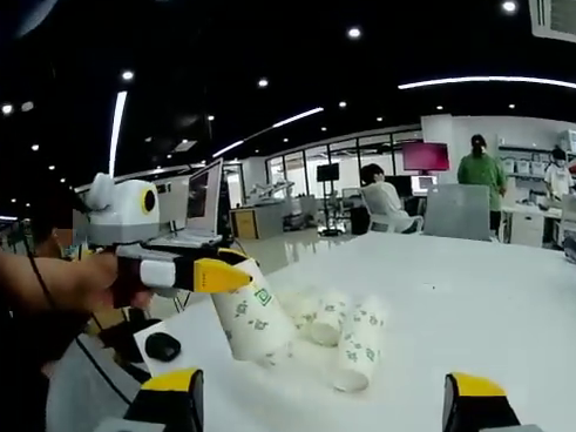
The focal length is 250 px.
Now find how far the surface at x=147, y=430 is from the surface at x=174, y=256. roughly 6 in
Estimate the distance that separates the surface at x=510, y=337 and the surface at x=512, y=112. Roughly 205 in.
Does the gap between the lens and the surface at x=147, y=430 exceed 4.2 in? No
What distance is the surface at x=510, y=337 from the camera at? 10 in from the camera.
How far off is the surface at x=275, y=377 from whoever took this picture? Approximately 13 in.
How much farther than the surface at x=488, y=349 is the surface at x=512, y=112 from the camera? The surface at x=512, y=112 sits 107 in further back.
